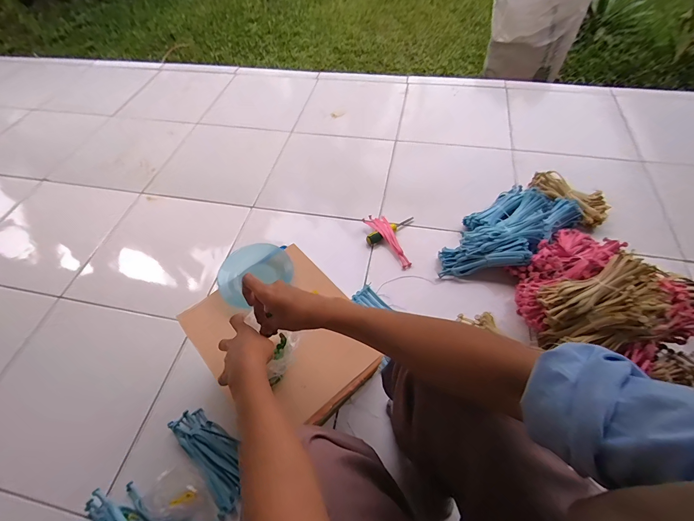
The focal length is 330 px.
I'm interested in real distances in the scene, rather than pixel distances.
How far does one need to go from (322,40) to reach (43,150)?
62.13 inches

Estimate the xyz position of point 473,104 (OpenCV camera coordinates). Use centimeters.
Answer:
(48.5, -60.0, 128.6)

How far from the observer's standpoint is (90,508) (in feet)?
1.925

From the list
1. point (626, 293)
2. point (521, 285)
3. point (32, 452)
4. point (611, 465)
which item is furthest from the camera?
point (32, 452)

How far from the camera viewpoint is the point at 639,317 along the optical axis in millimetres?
583

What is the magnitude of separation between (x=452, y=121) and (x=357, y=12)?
1.378 metres

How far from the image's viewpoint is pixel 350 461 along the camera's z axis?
0.338 m

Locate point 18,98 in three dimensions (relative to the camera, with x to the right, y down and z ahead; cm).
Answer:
(-138.5, -68.2, 140.9)

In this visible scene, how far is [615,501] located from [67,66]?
7.381ft

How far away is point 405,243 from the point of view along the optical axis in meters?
0.898

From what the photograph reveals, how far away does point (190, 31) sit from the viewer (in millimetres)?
2129

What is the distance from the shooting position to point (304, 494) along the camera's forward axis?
10.47 inches

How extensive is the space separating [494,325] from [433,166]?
0.651 metres

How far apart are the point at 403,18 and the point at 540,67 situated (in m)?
1.057

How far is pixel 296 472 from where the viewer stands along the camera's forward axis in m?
0.277

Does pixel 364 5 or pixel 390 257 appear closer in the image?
pixel 390 257

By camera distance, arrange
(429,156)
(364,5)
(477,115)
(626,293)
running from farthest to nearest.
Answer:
1. (364,5)
2. (477,115)
3. (429,156)
4. (626,293)

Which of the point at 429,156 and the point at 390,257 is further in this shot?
the point at 429,156

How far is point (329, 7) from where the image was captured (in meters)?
2.316

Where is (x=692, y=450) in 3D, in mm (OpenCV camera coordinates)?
(185, 101, 179)

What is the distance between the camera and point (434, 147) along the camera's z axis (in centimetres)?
113.9

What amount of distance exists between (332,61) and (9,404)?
6.660 ft

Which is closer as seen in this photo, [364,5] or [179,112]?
[179,112]
